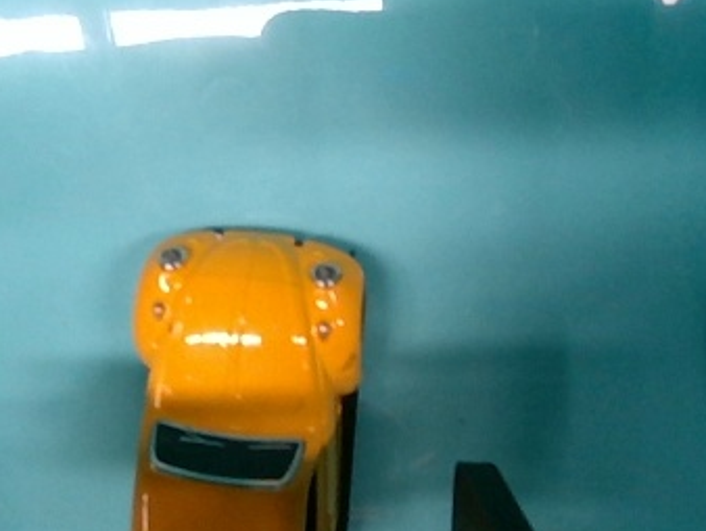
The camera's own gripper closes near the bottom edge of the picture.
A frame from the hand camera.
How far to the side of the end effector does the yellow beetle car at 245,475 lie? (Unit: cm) 0.6 cm to the right.
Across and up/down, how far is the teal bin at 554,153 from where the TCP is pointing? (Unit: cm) 7.0 cm to the right, then 7.2 cm up.
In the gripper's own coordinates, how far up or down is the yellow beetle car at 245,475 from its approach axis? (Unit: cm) 1.1 cm up.
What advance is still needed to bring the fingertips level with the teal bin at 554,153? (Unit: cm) Approx. 1.0 cm.
